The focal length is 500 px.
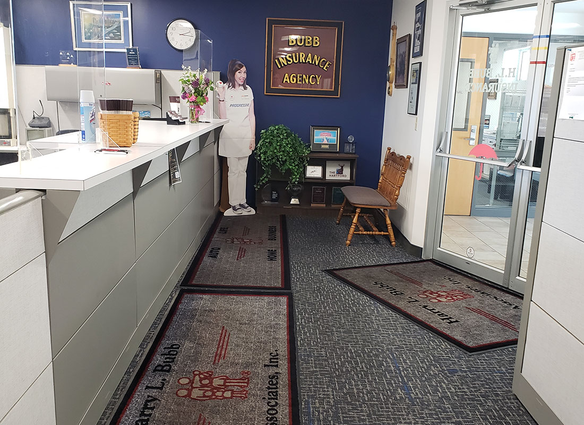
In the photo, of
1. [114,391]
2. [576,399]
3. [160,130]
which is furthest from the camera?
[160,130]

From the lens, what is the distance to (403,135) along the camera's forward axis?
530 centimetres

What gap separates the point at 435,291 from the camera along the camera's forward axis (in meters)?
3.84

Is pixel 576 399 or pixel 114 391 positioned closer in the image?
pixel 576 399

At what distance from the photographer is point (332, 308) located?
3.47m

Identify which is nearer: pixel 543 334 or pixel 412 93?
pixel 543 334

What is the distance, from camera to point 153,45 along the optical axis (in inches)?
233

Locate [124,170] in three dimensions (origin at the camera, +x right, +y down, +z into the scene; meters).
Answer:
(-0.63, -0.16, 1.87)

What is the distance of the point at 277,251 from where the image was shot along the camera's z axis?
15.5 ft

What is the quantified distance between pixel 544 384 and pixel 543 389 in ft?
0.09

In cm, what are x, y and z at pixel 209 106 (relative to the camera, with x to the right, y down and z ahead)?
(-84, -109, 513)

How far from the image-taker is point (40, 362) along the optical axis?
159cm

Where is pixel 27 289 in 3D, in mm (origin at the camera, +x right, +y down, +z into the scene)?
(-789, 230, 1488)

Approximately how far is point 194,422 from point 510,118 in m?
3.17

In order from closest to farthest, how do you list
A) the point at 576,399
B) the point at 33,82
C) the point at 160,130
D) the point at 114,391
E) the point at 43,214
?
the point at 43,214 < the point at 576,399 < the point at 114,391 < the point at 160,130 < the point at 33,82

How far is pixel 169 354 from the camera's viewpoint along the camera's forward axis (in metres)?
2.75

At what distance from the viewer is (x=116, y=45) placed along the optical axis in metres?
5.95

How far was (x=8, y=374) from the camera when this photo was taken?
4.63 feet

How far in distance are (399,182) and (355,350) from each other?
243cm

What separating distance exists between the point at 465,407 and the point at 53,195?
2.03 meters

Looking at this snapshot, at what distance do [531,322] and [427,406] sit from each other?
0.64 m

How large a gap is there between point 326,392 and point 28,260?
1552mm

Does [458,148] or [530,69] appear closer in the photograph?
[530,69]
